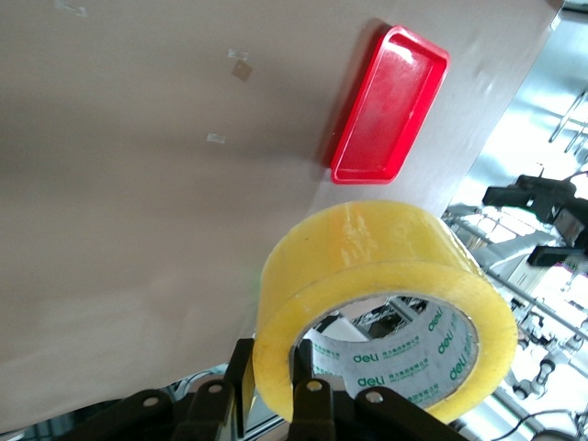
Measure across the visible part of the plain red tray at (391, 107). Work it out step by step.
Real span ≈ 34.1 cm
Edge pixels: (361, 184), (419, 37)
Span in pixels = sqrt((419 - 361)^2 + (184 - 37)^2) = 158 px
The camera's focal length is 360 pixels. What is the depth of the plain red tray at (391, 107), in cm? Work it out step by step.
Distance = focal length * real span / span in pixels = 360 * 34.1 / 158 = 77.7 cm
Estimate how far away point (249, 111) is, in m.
0.597
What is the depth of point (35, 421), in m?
0.670
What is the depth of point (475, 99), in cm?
107.5
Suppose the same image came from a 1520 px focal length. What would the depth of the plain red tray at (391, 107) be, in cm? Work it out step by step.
Distance = focal length * real span / span in pixels = 1520 * 34.1 / 158 = 328.1 cm
